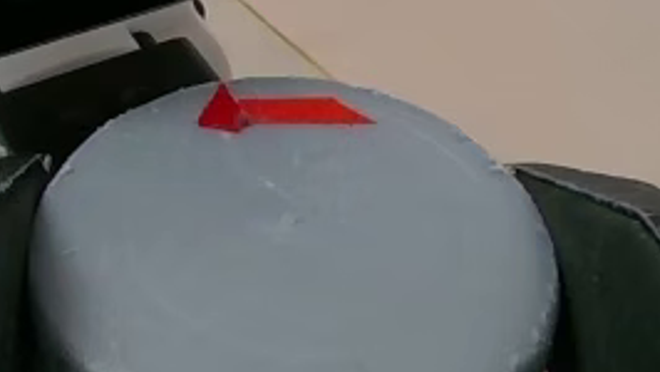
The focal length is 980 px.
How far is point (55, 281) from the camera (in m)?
0.087
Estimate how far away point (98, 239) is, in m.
0.090
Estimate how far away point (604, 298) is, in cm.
8.2
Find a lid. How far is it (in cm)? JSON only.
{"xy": [291, 279], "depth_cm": 8.5}
